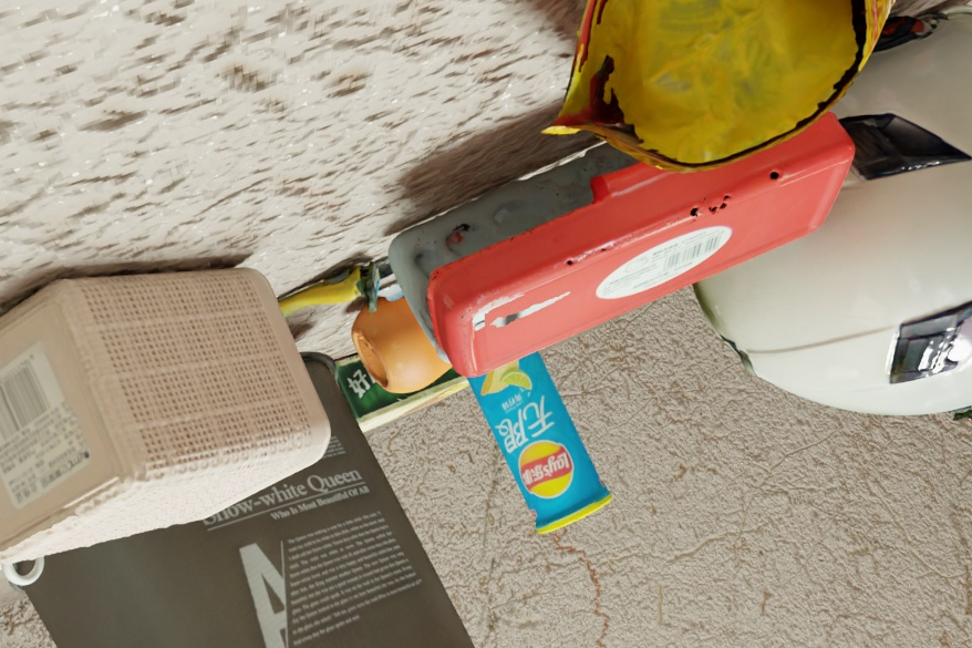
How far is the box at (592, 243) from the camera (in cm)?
47.7
